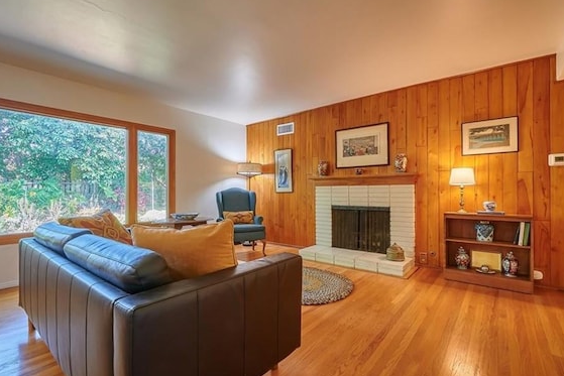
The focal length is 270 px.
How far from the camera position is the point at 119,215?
12.9ft

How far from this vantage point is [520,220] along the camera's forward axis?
272 centimetres

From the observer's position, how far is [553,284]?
9.05 ft

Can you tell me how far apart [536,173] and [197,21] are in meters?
3.66

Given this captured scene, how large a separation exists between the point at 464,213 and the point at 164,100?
4346 millimetres

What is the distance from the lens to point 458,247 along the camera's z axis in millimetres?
3226

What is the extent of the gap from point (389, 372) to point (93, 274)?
5.38ft

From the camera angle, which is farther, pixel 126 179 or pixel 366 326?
pixel 126 179

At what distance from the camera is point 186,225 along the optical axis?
367cm

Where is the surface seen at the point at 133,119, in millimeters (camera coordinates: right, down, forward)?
(-2183, -1008, 4080)

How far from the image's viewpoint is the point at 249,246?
4982 mm

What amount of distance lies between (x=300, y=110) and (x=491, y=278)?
3.56 meters

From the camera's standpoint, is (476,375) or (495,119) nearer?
(476,375)

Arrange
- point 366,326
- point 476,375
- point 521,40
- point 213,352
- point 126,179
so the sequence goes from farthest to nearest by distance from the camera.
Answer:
1. point 126,179
2. point 521,40
3. point 366,326
4. point 476,375
5. point 213,352

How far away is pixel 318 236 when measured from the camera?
4.47 meters

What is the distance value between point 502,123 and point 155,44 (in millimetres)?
3740

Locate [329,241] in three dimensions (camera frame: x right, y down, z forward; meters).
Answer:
(0.76, 0.86, 4.32)

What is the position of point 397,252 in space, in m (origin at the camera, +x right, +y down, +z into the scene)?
(1.46, 0.82, 3.40)

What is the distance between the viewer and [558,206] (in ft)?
9.01

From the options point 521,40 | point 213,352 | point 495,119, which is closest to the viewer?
point 213,352

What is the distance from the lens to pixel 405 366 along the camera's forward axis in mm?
1586

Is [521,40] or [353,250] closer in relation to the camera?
[521,40]

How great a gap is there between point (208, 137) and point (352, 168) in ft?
8.74
